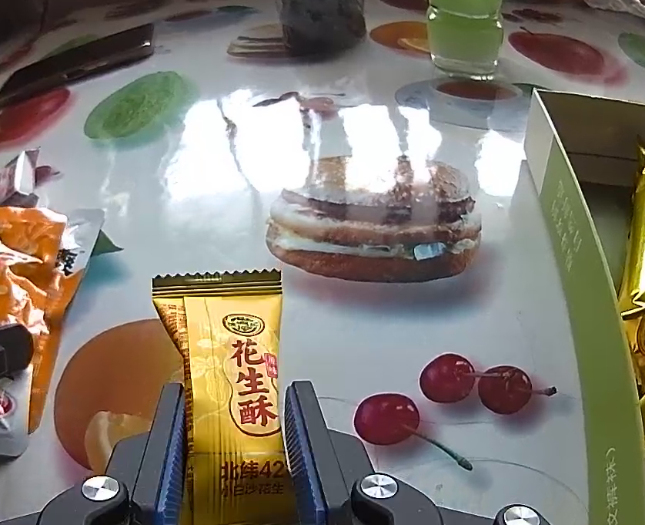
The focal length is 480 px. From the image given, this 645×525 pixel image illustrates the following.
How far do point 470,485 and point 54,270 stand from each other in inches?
7.22

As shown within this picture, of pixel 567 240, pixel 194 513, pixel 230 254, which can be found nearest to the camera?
pixel 194 513

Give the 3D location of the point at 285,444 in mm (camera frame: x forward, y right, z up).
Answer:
(103, -7, -42)

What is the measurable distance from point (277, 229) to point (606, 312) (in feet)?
0.450

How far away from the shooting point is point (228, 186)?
0.752ft

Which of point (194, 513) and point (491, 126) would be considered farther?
point (491, 126)

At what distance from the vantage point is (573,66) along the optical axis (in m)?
0.300

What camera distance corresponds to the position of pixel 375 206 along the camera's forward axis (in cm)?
21.1

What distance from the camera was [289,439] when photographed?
3.95 inches

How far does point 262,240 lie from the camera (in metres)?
0.203

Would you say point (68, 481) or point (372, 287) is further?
point (372, 287)

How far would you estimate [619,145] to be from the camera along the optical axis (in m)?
0.209

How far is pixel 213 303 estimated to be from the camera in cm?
13.2

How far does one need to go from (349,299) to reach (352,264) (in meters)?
0.017

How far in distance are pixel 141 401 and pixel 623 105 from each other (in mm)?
257

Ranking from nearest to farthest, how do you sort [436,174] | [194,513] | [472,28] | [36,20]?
1. [194,513]
2. [436,174]
3. [472,28]
4. [36,20]

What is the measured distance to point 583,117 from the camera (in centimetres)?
20.5

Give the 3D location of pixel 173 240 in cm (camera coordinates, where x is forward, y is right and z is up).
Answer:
(20.7, -6.7, 1.0)

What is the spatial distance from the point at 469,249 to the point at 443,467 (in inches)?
3.58

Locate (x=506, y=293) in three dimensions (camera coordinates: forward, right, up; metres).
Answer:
(0.175, 0.072, -0.011)

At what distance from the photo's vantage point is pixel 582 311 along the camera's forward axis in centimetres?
15.1

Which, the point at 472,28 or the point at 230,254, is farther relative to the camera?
the point at 472,28

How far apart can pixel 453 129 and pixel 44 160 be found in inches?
10.12
